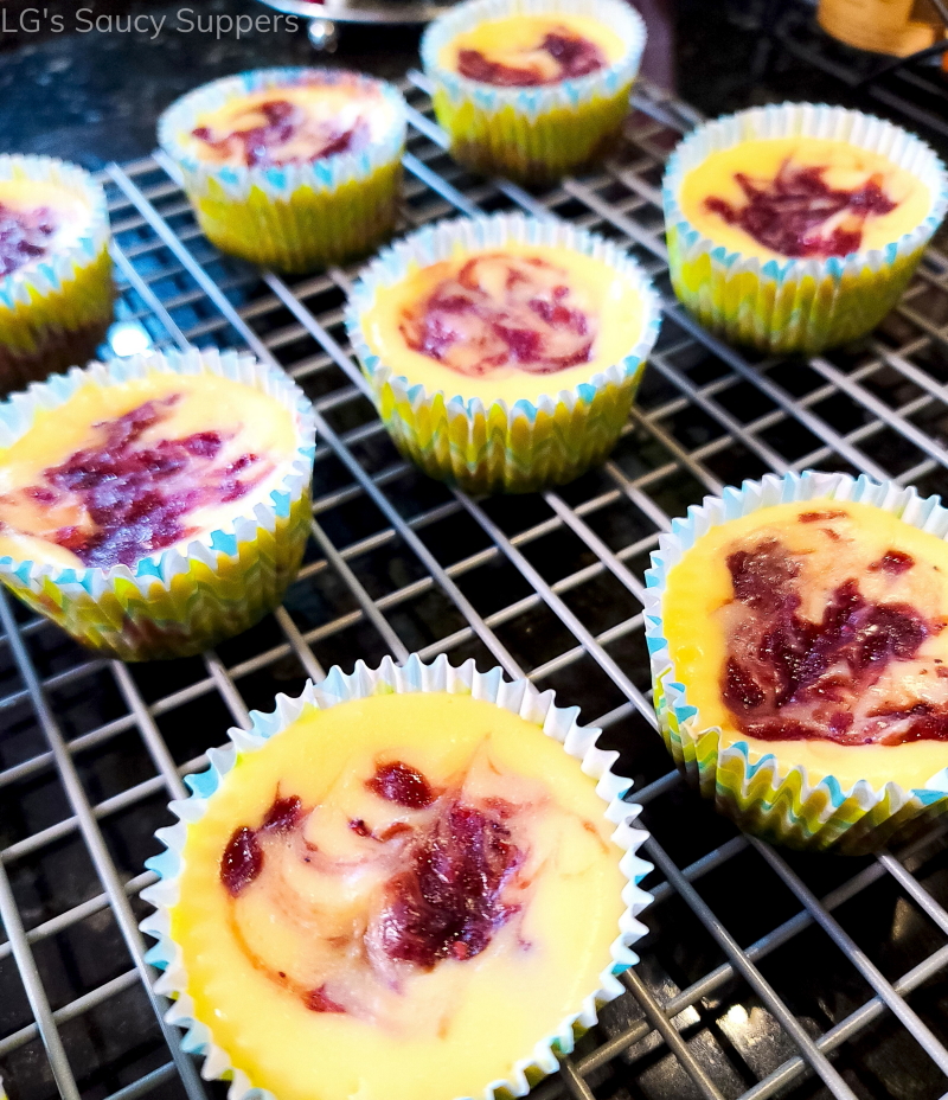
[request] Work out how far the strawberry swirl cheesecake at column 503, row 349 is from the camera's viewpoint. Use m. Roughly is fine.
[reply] The camera is 0.35 meters from the strawberry swirl cheesecake at column 503, row 349.
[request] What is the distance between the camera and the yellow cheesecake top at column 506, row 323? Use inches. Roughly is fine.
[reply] The depth is 14 inches.
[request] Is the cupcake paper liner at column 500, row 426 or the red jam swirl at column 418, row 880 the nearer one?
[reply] Pretty sure it's the red jam swirl.
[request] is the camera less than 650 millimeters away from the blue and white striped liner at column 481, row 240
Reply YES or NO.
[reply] YES
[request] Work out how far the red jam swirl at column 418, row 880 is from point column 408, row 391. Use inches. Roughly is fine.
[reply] The distance is about 4 inches.
